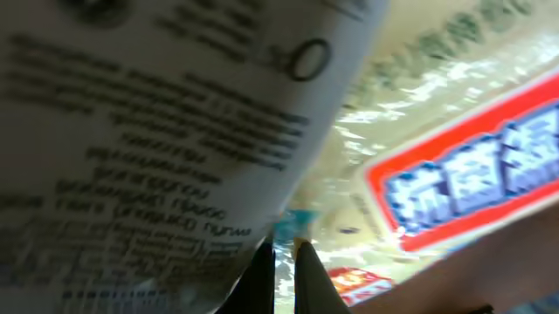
5 inches: is the spot at pixel 447,142 farther than that from the camera?

No

which is nearer, the spot at pixel 424,216 or the spot at pixel 382,64

Closer: the spot at pixel 382,64

The spot at pixel 309,275 is how far from the camera?

The spot at pixel 309,275 sits about 2.8 inches away.

